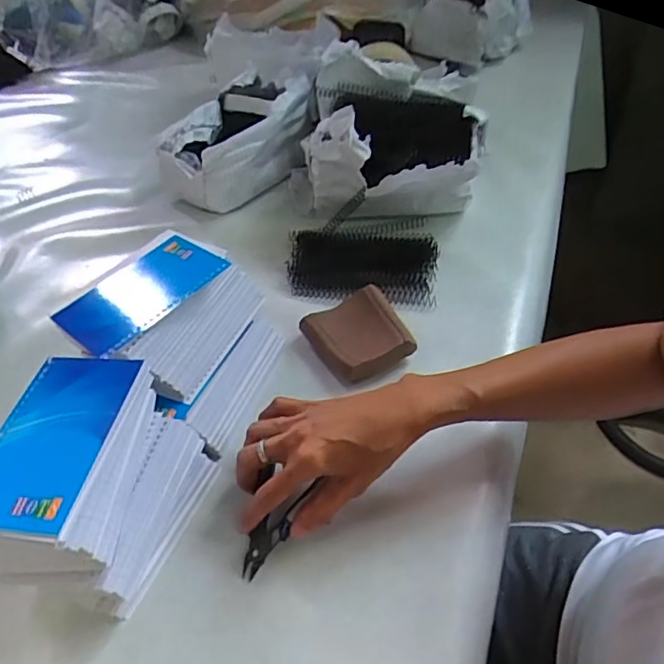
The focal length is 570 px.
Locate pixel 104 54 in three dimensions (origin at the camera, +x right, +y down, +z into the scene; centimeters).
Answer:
(-43.5, -52.9, 108.8)

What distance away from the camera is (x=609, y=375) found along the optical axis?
16.88 inches

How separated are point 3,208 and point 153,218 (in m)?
0.227

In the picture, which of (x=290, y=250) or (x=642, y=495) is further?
(x=642, y=495)

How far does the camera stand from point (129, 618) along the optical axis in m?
0.402

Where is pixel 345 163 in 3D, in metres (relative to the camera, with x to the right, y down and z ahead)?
(0.014, -0.183, 0.621)

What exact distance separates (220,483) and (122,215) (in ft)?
1.409

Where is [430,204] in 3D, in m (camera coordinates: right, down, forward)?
(0.113, -0.146, 0.654)

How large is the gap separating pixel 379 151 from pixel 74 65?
0.674 metres

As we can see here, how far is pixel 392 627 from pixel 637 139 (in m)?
1.368

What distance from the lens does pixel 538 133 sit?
911 millimetres

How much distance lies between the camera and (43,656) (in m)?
0.393

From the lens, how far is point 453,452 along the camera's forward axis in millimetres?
469

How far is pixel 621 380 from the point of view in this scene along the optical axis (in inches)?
16.87

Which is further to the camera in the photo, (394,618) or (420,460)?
(420,460)

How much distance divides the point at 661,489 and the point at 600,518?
162mm

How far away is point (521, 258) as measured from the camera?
646mm

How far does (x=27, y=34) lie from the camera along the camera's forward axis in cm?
94.4

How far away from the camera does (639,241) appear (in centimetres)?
144.1

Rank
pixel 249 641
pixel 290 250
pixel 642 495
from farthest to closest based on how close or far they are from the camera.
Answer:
pixel 642 495
pixel 290 250
pixel 249 641

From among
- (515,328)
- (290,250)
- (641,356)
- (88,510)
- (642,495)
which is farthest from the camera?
(642,495)

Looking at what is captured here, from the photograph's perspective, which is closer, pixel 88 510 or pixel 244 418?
pixel 88 510

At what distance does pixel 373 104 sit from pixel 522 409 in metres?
0.447
